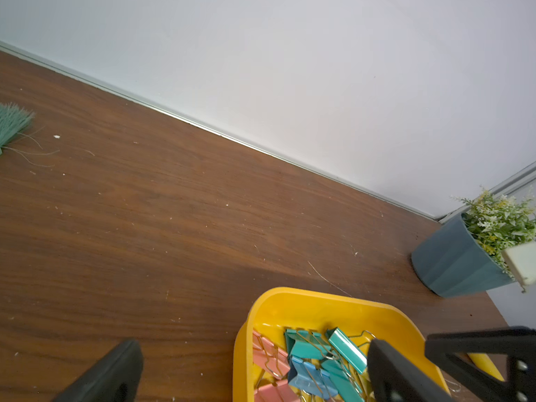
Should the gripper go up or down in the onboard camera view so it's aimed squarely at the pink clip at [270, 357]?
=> down
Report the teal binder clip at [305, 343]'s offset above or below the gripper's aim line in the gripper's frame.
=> down 16.7 centimetres
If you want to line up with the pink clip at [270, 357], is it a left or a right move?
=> right
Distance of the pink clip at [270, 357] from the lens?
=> 25.3 centimetres
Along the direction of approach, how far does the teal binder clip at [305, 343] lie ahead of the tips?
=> 11.9 centimetres
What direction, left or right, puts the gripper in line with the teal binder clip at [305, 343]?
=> right
